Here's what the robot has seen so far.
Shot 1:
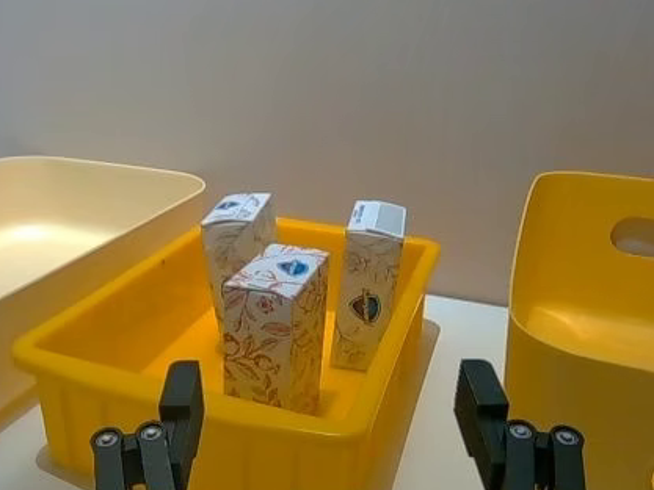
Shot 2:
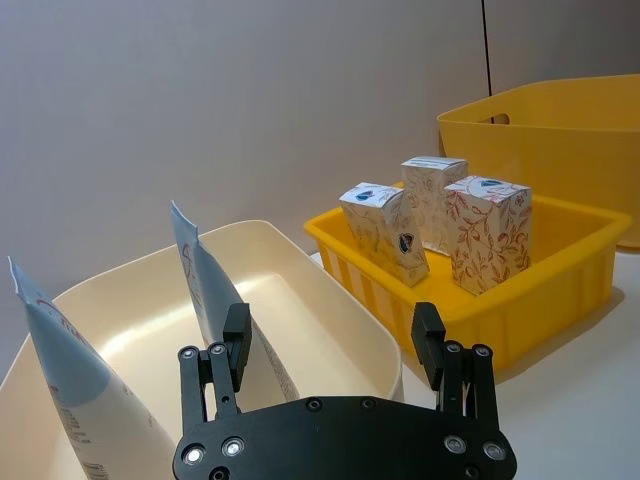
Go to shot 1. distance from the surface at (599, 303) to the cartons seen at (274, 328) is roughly 30.6 cm
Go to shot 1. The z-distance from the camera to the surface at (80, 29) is 55.7 cm.
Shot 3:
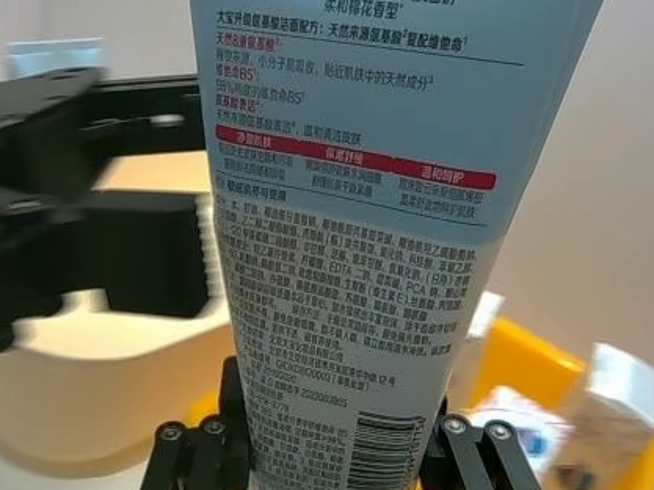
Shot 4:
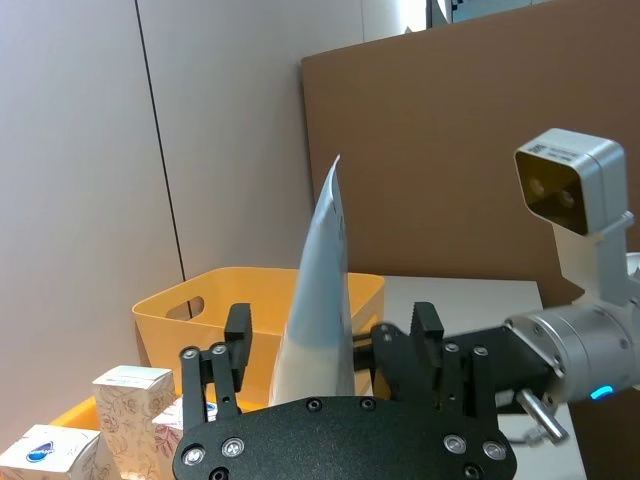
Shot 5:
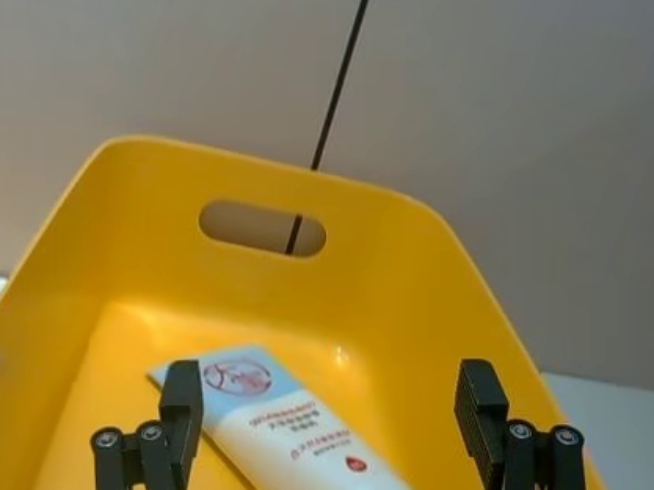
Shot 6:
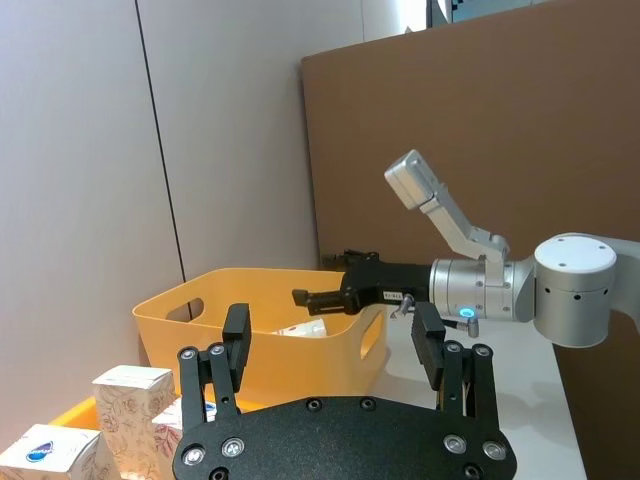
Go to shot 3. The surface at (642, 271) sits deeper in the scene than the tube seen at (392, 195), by 31.9 cm.
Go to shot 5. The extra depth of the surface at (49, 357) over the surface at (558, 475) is 13.3 cm.
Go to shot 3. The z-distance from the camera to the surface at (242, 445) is 14.6 cm.
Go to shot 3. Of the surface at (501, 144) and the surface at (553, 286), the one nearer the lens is the surface at (501, 144).
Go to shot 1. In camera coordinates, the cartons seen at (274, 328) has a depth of 29.3 cm.
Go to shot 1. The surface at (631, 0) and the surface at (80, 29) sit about 45.2 cm from each other.
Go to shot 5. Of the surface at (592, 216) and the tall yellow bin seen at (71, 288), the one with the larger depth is the surface at (592, 216).
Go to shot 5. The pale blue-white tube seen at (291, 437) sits 29.5 cm from the camera.
